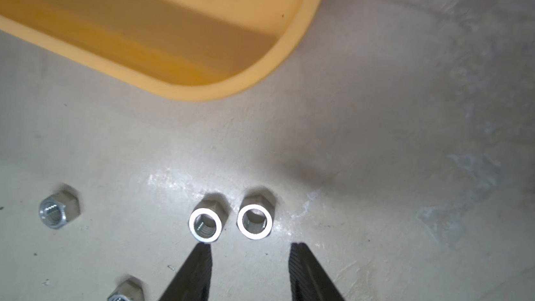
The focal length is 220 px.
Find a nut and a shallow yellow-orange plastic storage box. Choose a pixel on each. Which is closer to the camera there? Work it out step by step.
Nut: pixel (59, 210), depth: about 17.0 cm
Shallow yellow-orange plastic storage box: pixel (186, 18), depth: about 14.5 cm
Compare the depths: 14.5 < 17.0
Closer to the camera: shallow yellow-orange plastic storage box
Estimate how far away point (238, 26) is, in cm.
14.1
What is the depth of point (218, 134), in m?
0.156
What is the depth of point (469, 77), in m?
0.128
